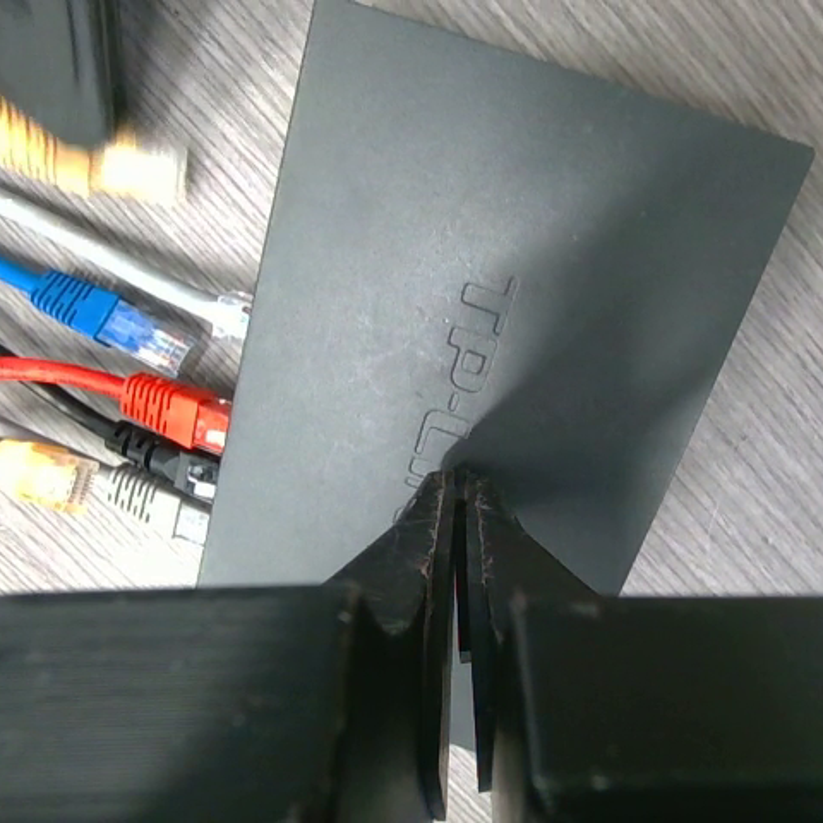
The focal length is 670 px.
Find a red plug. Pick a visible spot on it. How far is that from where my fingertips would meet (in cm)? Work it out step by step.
Where the fingertips would meet: at (461, 491), depth ~ 14.9 cm
Red plug: at (187, 415), depth ~ 16.6 cm
Ahead = object depth - fingertip depth = 16.6 - 14.9 = 1.7 cm
Right of the fingertips ~ -6.8 cm
Down from the fingertips ~ -1.7 cm
Distance = sqrt(ahead**2 + right**2 + down**2) = sqrt(1.7**2 + (-6.8)**2 + (-1.7)**2) = 7.2 cm
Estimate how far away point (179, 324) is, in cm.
17.8
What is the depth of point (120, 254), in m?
0.17
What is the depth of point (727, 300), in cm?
13.2
